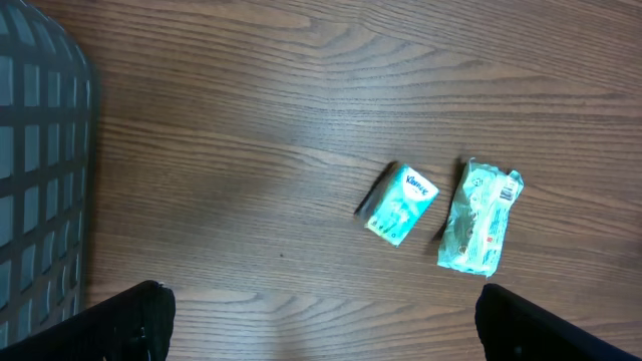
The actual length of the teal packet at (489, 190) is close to 11.5 cm.
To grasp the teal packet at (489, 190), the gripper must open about 6.1 cm.
